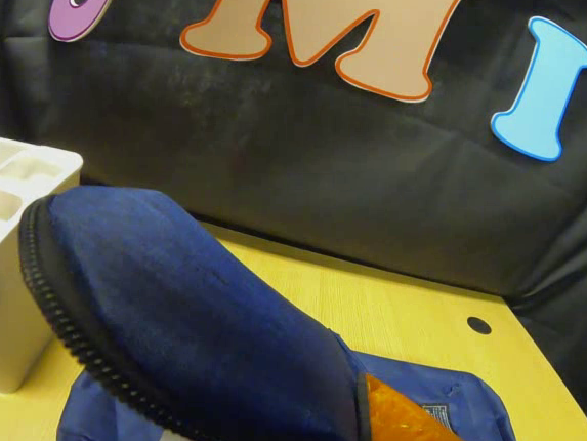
### How far does the camera sit from the surface at [144, 73]? Measure in cm. A rough figure will do.
40

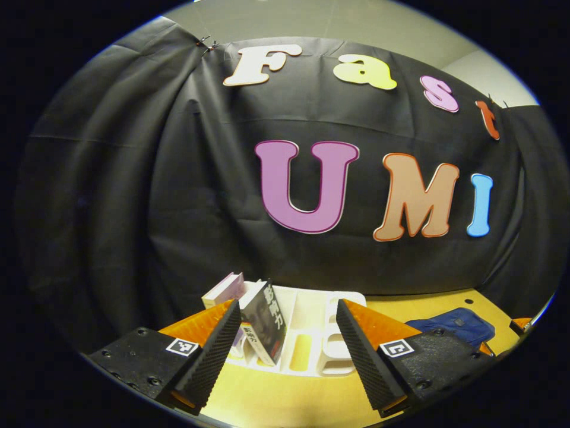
### How far does the camera sit from the bookshelf at [315, 333]? Measure in cm. A rough figure will do.
47

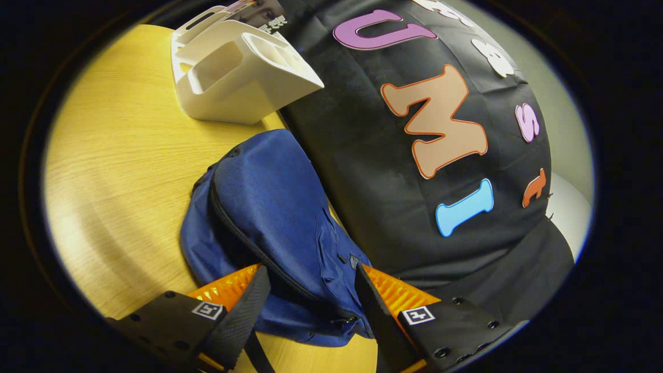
### How far does the camera sit from the white bookshelf at [240, 70]? Measure in cm. A rough figure will do.
14

